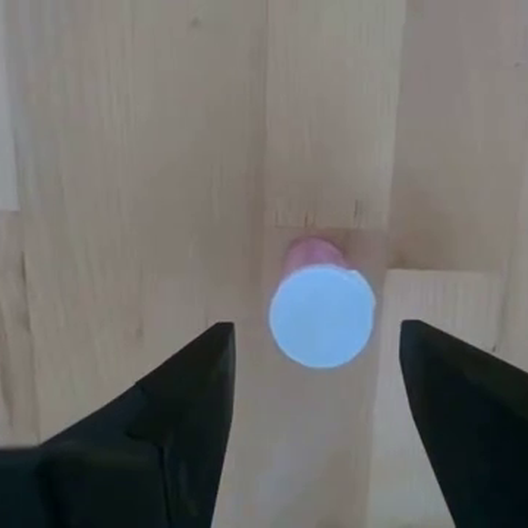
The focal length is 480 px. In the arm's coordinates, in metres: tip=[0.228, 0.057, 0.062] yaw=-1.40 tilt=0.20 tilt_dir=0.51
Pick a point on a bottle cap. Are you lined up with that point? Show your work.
Bottle cap: at (321, 317)
Going straight down, the gripper lands at: (321, 326)
Gap right in the image ≈ 0.000 m
Gap up in the image ≈ 0.002 m
Image right, in the arm's axes = (cos(yaw), sin(yaw)) = (cos(-1.40), sin(-1.40)) = (0.170, -0.985)
Image up, in the arm's axes = (-sin(yaw), cos(yaw)) = (0.985, 0.170)
Move = gap right × image right + gap up × image up = 0.000 × (0.170, -0.985) + 0.002 × (0.985, 0.170) = (0.002, 0.000) m
Target = tip + move = (0.228, 0.057) + (0.002, 0.000) = (0.230, 0.057) m
Length of the move = √(0.002² + 0.000²) = 0.002 m
Lined up (within 0.02 m)? 0.002 < 0.02, so yes
